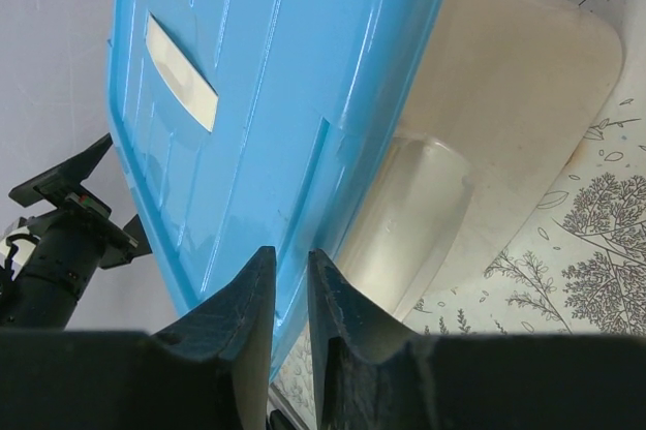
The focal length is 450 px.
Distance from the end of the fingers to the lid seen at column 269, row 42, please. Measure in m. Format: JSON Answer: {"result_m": 0.080}
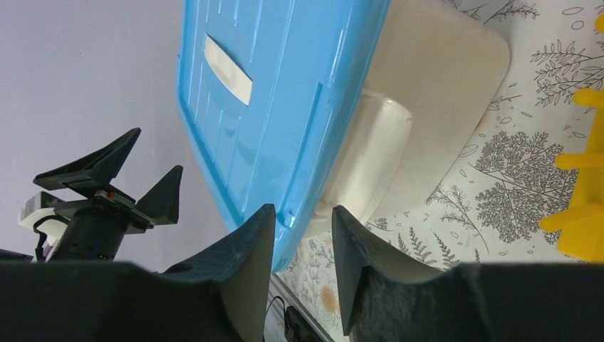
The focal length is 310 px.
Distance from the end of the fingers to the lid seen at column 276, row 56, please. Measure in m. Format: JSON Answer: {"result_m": 0.099}
